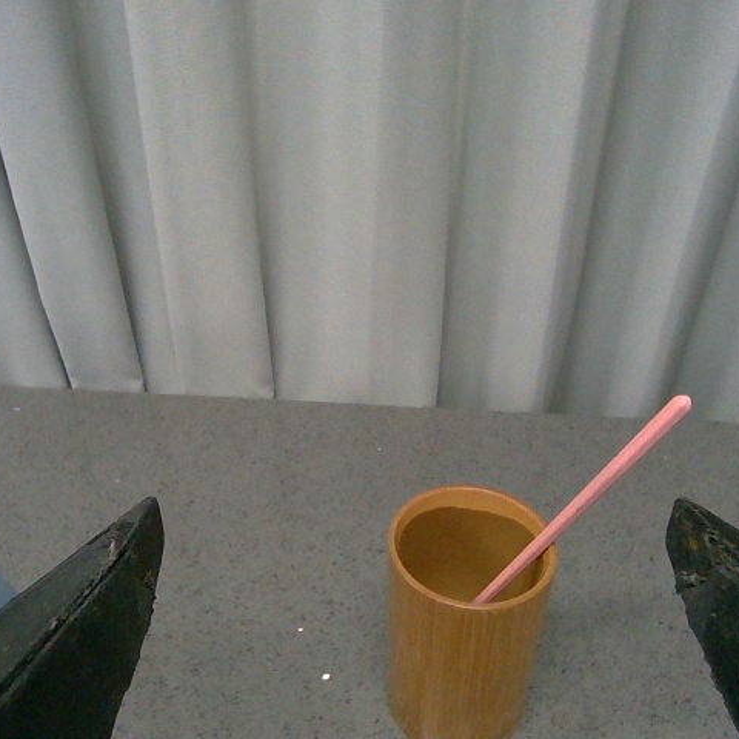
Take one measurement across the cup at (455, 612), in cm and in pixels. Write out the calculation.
Real size ≈ 7.5 cm
Opposite edges: (390, 612), (544, 612)
Size in pixels = 544 - 390 = 154 px
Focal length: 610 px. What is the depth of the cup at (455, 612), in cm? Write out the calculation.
Distance from the camera = focal length · real size / size in pixels = 610 · 7.5 / 154 = 29.7 cm
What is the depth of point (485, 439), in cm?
59.3
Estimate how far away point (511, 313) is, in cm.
60.3
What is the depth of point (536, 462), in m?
0.564
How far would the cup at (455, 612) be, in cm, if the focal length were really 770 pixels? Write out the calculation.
Distance from the camera = focal length · real size / size in pixels = 770 · 7.5 / 154 = 37.5 cm
